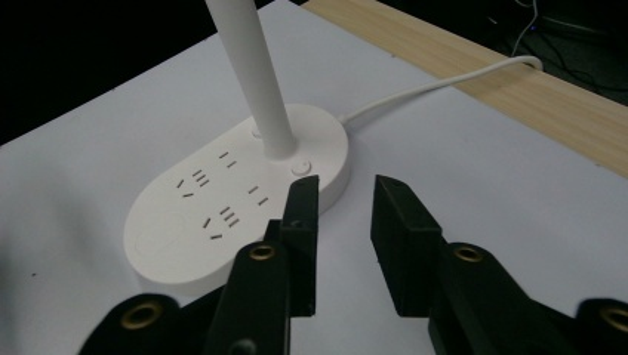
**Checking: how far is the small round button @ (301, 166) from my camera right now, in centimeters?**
23.2 centimeters

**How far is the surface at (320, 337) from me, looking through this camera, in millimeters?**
195 millimeters

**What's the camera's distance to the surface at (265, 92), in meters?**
0.193 meters

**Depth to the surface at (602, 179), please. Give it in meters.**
0.225 meters

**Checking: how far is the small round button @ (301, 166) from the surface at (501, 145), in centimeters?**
16.1 centimeters

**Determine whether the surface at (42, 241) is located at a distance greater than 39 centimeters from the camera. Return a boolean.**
False

